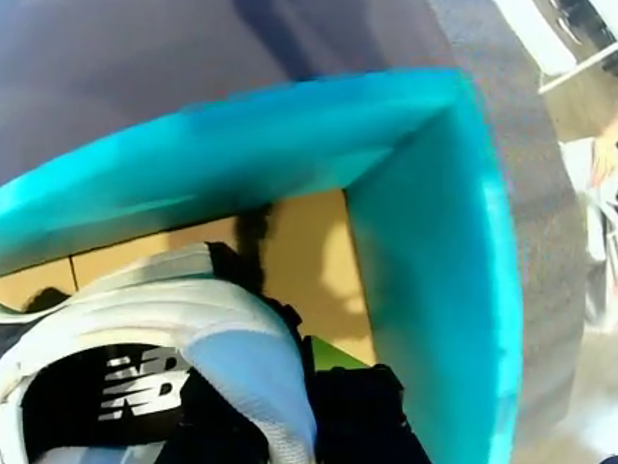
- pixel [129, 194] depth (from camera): 3.2 inches
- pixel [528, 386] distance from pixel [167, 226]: 14.0 inches
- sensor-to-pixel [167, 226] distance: 6.7 inches
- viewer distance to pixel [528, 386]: 8.6 inches
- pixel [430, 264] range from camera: 3.9 inches
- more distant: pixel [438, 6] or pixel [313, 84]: Pixel [438, 6]
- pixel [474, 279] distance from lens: 2.9 inches
